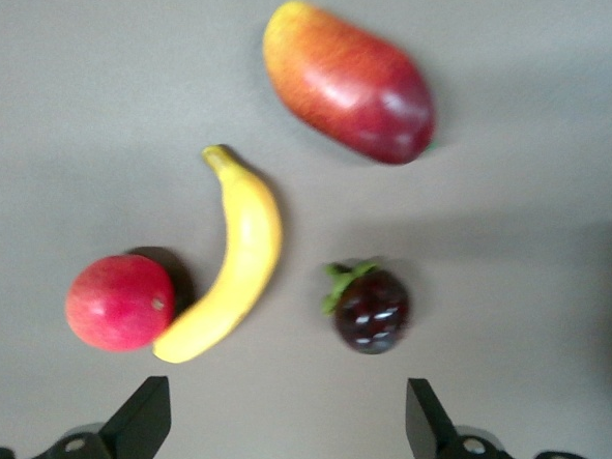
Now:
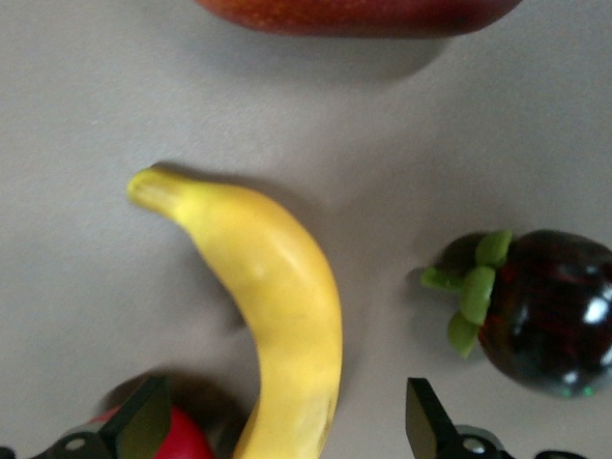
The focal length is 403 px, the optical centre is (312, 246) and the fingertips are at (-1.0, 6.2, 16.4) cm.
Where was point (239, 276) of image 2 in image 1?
[235, 218]
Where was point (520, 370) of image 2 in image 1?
[343, 329]
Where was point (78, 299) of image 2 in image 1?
[146, 190]
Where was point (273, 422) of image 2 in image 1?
[214, 299]
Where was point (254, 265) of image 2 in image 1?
[245, 217]
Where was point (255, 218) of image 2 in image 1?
[257, 195]
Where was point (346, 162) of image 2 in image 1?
[315, 191]
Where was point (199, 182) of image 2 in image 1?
[239, 165]
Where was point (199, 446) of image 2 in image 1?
[170, 295]
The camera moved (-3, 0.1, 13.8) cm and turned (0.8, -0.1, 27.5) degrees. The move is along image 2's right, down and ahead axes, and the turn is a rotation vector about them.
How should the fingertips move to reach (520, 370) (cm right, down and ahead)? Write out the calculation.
In image 1: (343, 329)
Lens distortion: small
With the camera's turn undone = (343, 329) rotated by (-0.8, 0.1, -27.5) degrees = (380, 311)
Disparity in x = 380 − 520 = -140 px
Pixels from centre = 380 − 312 = 68 px
Depth = (focal length × move right − pixels from centre × move ahead) ÷ disparity = (403 × (-3) − 68 × 13.8) ÷ (-140) = (-1209 − 938.4) ÷ (-140) = -2147.4 ÷ (-140) = 15.3 cm
Right of the camera = (x − centre x) × depth ÷ focal length = (520 − 312) × 15.3 ÷ 403 = 7.9 cm
Down from the camera = (y − centre y) × depth ÷ focal length = (370 − 246) × 15.3 ÷ 403 = 4.7 cm
Offset = (right, down, depth) − fingertips = (7.9, 4.7, 15.3) − (-1.0, 6.2, 16.4) = (8.9, -1.5, -1.1) cm
If I closed now, would that point be between the fingertips? no
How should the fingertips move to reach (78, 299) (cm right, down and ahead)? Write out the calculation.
In image 1: (146, 190)
Lens distortion: small
With the camera's turn undone = (146, 190) rotated by (-0.8, 0.1, -27.5) degrees = (141, 278)
Disparity in x = 141 − 78 = 63 px
Pixels from centre = 141 − 312 = -171 px
Depth = (focal length × move right − pixels from centre × move ahead) ÷ disparity = (403 × (-3) − (-171) × 13.8) ÷ 63 = (-1209 − (-2359.8)) ÷ 63 = 1150.8 ÷ 63 = 18.3 cm
Right of the camera ≈ -10.8 cm
Down from the camera ≈ 2.4 cm
Offset = (right, down, depth) − fingertips = (-10.8, 2.4, 18.3) − (-1.0, 6.2, 16.4) = (-9.8, -3.8, 1.9) cm
If I closed now, would that point be between the fingertips? no
